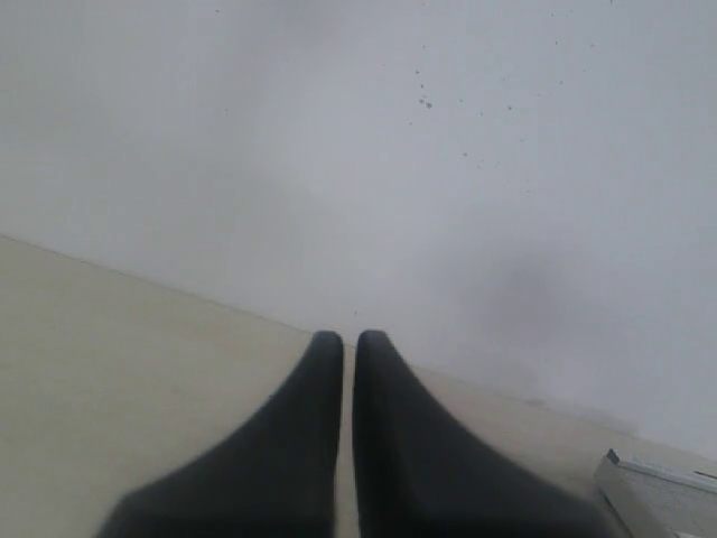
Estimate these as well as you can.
Question: Which object lies further away from the lens, the spot at 626,495 or the spot at 631,376? Reply in plain English.
Answer: Of the spot at 626,495 and the spot at 631,376, the one farther from the camera is the spot at 631,376.

Question: Kindly provide the distance between the spot at 90,425 and the spot at 631,376. Reply in plain English.
Answer: The distance separating the spot at 90,425 and the spot at 631,376 is roughly 0.654 m.

Question: Range to the spot at 540,174? Reply in plain English.
Answer: Measured from the camera, the spot at 540,174 is 0.644 m away.

Question: Which one is closer up, the spot at 90,425 or the spot at 280,276? Reply in plain English.
Answer: Of the spot at 90,425 and the spot at 280,276, the lower depth value goes to the spot at 90,425.

Question: Depth reading at the spot at 666,427? Reply in plain English.
Answer: The depth of the spot at 666,427 is 0.755 m.

